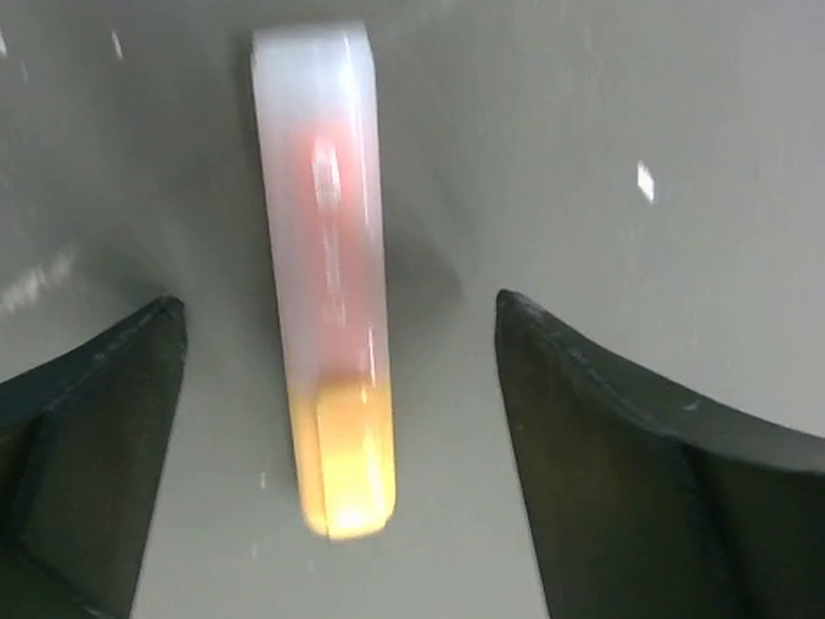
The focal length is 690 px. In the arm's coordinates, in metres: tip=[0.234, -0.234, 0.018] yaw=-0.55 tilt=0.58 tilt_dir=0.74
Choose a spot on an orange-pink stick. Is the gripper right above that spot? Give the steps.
Orange-pink stick: pixel (327, 275)
Going straight down, the gripper lands at: (334, 309)
Offset right in the image ≈ -0.002 m
Offset up in the image ≈ 0.011 m
Image right, in the arm's axes = (cos(yaw), sin(yaw)) = (cos(-0.55), sin(-0.55)) = (0.853, -0.523)
Image up, in the arm's axes = (-sin(yaw), cos(yaw)) = (0.523, 0.853)
Move = offset right × image right + offset up × image up = -0.002 × (0.853, -0.523) + 0.011 × (0.523, 0.853) = (0.004, 0.010) m
Goal = tip + move = (0.234, -0.234) + (0.004, 0.010) = (0.238, -0.224) m
Distance to move = √(0.004² + 0.010²) = 0.011 m
Lined up (within 0.02 m)? 0.011 < 0.02, so yes
